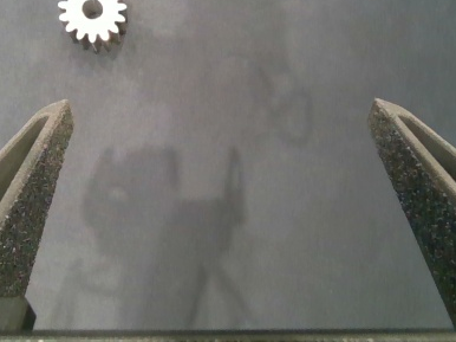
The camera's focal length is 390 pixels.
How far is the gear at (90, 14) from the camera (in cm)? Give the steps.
Actual size ≈ 4.8 cm
Endpoints: (60, 14), (125, 14)
Apparent size = 125 - 60 = 65 px
Depth = focal length × actual size / apparent size = 390 × 4.8 / 65 = 28.8 cm
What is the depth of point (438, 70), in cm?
35.2
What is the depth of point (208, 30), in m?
0.328
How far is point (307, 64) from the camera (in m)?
0.337
